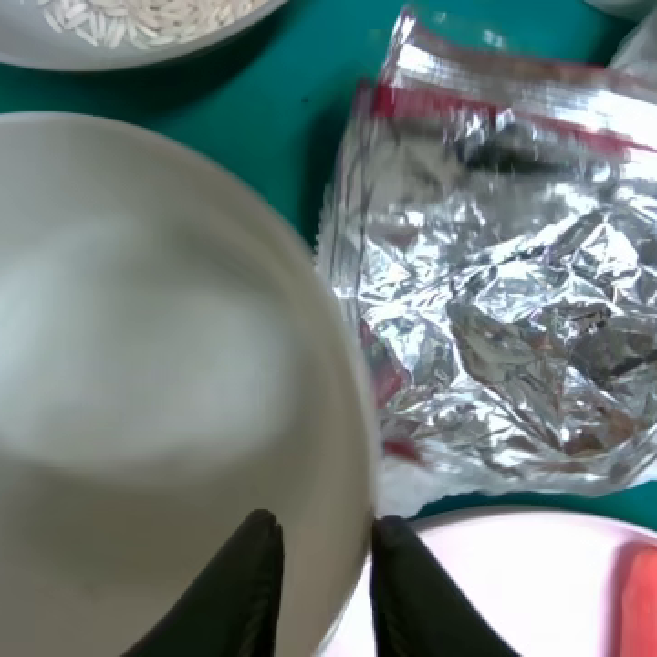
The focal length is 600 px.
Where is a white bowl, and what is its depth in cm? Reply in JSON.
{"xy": [53, 375], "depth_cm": 14.4}
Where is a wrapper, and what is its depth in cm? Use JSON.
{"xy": [575, 271], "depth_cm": 12.2}
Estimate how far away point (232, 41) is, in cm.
14.4
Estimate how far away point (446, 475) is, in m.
0.145
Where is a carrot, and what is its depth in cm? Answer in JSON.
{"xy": [645, 586], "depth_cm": 17.1}
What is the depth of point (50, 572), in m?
0.137
